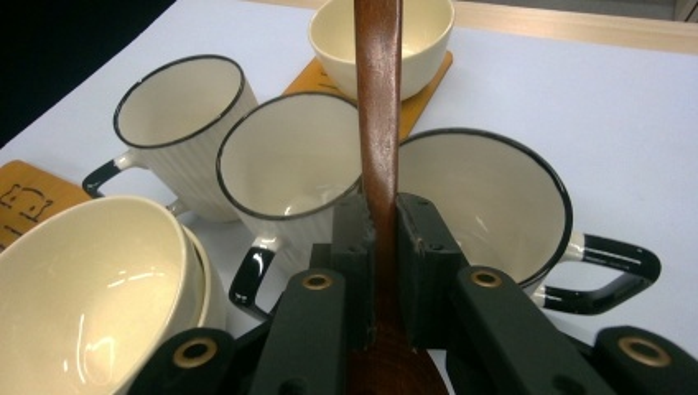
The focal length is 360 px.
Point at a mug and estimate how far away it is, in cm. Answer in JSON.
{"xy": [496, 190], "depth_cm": 19.0}
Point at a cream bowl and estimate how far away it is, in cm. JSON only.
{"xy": [425, 60], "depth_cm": 26.8}
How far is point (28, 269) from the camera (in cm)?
19.6
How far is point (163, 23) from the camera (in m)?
0.495
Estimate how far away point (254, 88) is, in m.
0.380
